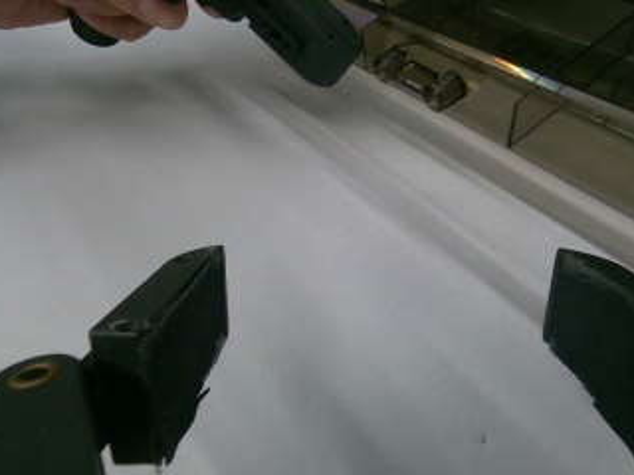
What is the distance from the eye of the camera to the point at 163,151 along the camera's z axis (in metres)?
0.218

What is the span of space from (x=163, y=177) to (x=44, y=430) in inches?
6.51

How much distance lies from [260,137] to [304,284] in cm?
9.0

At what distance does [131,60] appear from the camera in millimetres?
283

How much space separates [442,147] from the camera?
18.8cm

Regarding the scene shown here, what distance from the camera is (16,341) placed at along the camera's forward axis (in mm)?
161

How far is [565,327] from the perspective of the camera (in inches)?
2.95

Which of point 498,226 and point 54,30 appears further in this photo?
point 54,30

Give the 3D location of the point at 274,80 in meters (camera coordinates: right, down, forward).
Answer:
(-0.023, -0.088, 0.243)

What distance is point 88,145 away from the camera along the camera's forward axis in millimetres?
231

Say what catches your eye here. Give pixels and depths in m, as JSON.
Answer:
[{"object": "latch", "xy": [421, 74], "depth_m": 0.226}]

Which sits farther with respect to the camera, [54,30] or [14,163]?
[54,30]

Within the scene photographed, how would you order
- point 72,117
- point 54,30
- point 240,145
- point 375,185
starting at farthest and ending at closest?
point 54,30
point 72,117
point 240,145
point 375,185

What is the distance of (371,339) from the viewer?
138 mm

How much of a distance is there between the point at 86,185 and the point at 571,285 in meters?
0.209

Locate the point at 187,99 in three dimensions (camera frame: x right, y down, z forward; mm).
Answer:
(-72, -77, 244)

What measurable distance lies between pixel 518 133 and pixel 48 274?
20.7 cm

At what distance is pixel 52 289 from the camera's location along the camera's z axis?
17.3 cm
